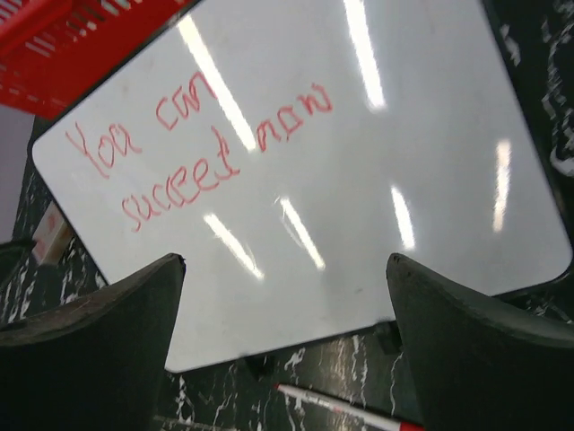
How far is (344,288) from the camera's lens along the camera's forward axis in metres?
0.298

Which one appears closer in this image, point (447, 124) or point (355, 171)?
point (447, 124)

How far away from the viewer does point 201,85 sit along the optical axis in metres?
0.273

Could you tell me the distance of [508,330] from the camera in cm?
7.0

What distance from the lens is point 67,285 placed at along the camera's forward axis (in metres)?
0.584

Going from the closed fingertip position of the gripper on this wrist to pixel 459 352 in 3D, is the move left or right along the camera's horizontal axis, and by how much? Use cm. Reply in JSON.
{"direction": "right", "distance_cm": 4.4}

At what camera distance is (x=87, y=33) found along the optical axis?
13.13 inches

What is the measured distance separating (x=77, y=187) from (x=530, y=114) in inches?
15.30

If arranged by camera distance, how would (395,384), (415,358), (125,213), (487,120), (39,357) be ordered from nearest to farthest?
(39,357) → (415,358) → (487,120) → (395,384) → (125,213)

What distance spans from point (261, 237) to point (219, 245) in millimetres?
44

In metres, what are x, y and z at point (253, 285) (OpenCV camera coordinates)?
(-0.035, 0.062, 0.326)

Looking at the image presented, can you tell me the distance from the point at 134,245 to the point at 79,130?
11.9cm

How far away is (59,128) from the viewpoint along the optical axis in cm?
32.7

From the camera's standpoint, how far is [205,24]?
0.833ft

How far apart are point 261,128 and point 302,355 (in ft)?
0.753

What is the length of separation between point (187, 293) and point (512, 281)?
286 mm

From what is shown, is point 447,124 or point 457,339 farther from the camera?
point 447,124

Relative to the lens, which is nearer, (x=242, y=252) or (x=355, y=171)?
(x=355, y=171)

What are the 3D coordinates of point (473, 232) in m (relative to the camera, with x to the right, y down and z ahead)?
(0.132, 0.009, 0.252)

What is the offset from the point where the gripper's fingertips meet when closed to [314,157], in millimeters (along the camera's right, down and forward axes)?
(20, -66, 117)

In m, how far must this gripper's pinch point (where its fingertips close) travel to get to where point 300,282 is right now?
0.164

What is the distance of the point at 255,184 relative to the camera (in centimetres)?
28.9

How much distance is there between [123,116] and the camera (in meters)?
0.301

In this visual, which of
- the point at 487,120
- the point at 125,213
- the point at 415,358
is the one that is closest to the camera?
the point at 415,358

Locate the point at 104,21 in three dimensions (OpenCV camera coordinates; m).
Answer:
(-0.171, -0.181, 0.318)

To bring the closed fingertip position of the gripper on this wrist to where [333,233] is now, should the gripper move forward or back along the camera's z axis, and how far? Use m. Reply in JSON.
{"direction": "forward", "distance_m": 0.134}

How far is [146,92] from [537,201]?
304 mm
